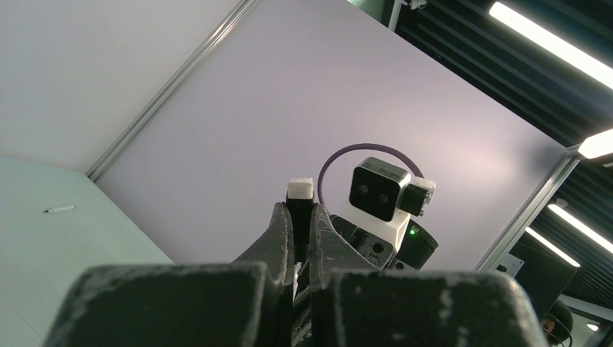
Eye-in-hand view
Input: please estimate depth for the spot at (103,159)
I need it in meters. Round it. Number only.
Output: 0.94
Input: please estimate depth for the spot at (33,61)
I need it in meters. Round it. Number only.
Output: 0.63
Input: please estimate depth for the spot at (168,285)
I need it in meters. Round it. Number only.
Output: 0.03
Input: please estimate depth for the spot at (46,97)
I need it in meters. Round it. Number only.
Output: 0.70
